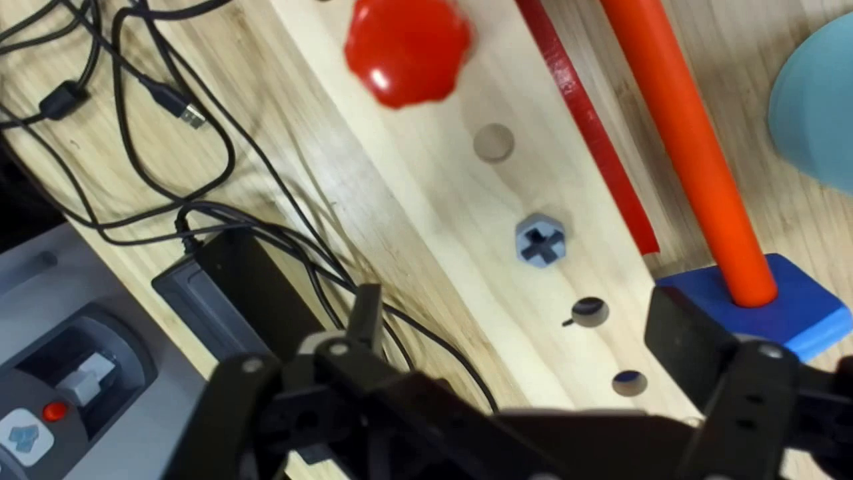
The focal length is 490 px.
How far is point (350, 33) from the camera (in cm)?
9.0
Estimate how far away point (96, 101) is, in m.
0.315
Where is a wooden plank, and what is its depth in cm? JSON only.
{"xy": [466, 207], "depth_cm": 18.2}
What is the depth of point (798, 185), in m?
0.277
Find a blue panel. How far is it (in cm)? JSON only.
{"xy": [803, 298], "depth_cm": 22.9}
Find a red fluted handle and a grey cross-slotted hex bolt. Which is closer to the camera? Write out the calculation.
Red fluted handle: at (407, 53), depth: about 8.8 cm
Grey cross-slotted hex bolt: at (541, 241), depth: about 17.7 cm
Comparison: 8.8 < 17.7
Closer to the camera: red fluted handle
